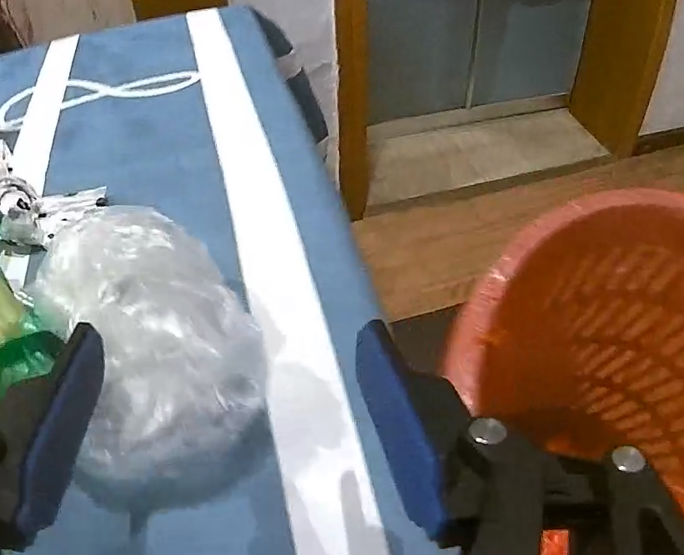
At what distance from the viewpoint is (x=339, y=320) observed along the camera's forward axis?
20.4cm

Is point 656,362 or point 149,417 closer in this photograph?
point 149,417

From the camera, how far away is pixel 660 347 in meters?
0.328

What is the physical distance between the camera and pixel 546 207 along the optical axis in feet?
4.430

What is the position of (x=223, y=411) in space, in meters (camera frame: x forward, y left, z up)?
(0.146, 0.034, -0.040)

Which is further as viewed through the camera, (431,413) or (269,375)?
(269,375)

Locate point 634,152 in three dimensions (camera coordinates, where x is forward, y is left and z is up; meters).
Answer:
(1.500, -1.015, 0.372)

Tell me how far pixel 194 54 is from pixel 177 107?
7.8 centimetres

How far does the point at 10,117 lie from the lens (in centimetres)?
29.7

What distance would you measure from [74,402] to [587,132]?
5.958ft

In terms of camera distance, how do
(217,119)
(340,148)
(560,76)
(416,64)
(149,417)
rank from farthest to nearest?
(560,76)
(416,64)
(340,148)
(217,119)
(149,417)

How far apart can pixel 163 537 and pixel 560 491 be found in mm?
123

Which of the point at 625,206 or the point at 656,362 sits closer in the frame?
the point at 625,206

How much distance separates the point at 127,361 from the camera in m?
0.146

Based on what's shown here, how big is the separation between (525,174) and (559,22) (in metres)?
0.507

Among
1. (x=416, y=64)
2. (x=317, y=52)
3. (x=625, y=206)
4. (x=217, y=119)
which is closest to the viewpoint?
(x=625, y=206)

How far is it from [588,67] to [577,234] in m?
1.527

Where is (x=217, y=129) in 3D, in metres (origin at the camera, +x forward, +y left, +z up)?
(0.284, 0.072, 0.086)

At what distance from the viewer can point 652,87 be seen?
1279mm

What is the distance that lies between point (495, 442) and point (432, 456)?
1.1cm

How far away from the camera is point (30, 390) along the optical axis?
8.2cm

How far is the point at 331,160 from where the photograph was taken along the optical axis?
112.7 cm

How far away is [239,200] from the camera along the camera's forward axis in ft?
0.804
